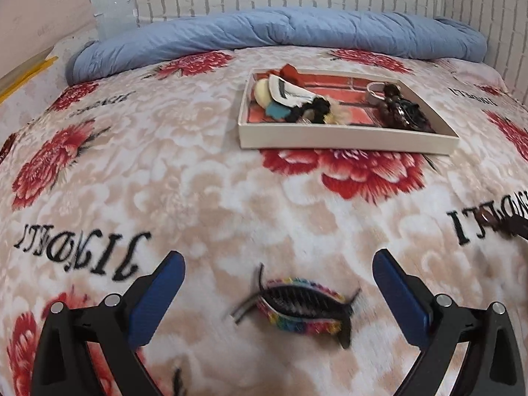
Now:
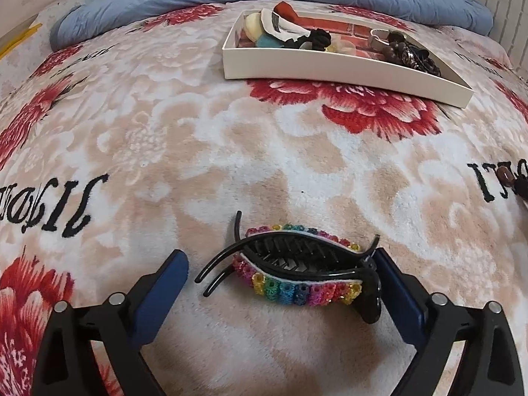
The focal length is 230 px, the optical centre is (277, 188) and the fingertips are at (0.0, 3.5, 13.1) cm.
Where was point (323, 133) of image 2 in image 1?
[322, 200]
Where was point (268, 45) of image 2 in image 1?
[276, 113]
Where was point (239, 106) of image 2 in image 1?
[254, 177]
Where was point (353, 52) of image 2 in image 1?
[350, 116]
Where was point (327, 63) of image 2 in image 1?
[326, 134]
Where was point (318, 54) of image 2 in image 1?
[318, 127]
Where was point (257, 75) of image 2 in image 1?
[268, 146]
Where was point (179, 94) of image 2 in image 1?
[202, 161]
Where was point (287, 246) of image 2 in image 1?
[293, 294]
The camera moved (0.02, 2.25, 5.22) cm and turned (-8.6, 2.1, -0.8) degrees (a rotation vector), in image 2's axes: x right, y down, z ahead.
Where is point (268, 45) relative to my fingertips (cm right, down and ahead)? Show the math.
In image 1: (276, 113)
Lens distortion: too large to triangulate
Depth by eye ≈ 24.6 cm
Right of the camera ≈ -1.1 cm
Down from the camera ≈ -17.8 cm
From the fingertips = (right, down, depth) - fingertips = (-1.1, -17.8, 24.6) - (0.0, 3.5, 13.1) = (-1.1, -21.3, 11.5) cm
Between the fingers? no
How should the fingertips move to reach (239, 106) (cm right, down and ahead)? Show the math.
In image 1: (254, 177)
Lens distortion: too large to triangulate
Depth by eye ≈ 19.1 cm
Right of the camera ≈ -3.3 cm
Down from the camera ≈ -7.2 cm
From the fingertips = (right, down, depth) - fingertips = (-3.3, -7.2, 19.1) - (0.0, 3.5, 13.1) = (-3.3, -10.7, 6.0) cm
Between the fingers? no
